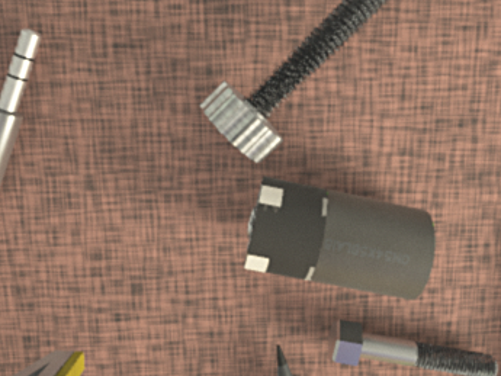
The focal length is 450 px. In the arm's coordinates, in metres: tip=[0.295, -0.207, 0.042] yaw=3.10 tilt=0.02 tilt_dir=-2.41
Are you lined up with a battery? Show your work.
Battery: pixel (340, 240)
Spot straight below the gripper: (305, 274)
Error right in the picture: about 0.010 m
Error up in the picture: about 0.013 m
Picture right, in the arm's axes = (cos(yaw), sin(yaw)) = (cos(3.10), sin(3.10)) = (-0.999, 0.042)
Picture up, in the arm's axes = (-sin(yaw), cos(yaw)) = (-0.042, -0.999)
Move = error right * picture right + error up * picture up = 0.010 * (-0.999, 0.042) + 0.013 * (-0.042, -0.999) = (-0.011, -0.013) m
Goal = tip + move = (0.295, -0.207) + (-0.011, -0.013) = (0.284, -0.220) m
Distance to move = sqrt((-0.011)^2 + (-0.013)^2) = 0.017 m
Lined up (within 0.02 m)? 0.017 < 0.02, so yes
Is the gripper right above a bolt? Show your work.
Bolt: pixel (404, 352)
Spot straight below the gripper: (305, 274)
Error right in the picture: about 0.041 m
Error up in the picture: about -0.039 m
Picture right, in the arm's axes = (cos(yaw), sin(yaw)) = (cos(3.10), sin(3.10)) = (-0.999, 0.042)
Picture up, in the arm's axes = (-sin(yaw), cos(yaw)) = (-0.042, -0.999)
Move = error right * picture right + error up * picture up = 0.041 * (-0.999, 0.042) + (-0.039) * (-0.042, -0.999) = (-0.039, 0.041) m
Goal = tip + move = (0.295, -0.207) + (-0.039, 0.041) = (0.256, -0.166) m
Distance to move = sqrt((-0.039)^2 + 0.041^2) = 0.057 m
Lined up (within 0.02 m)? 0.057 >= 0.02, so no
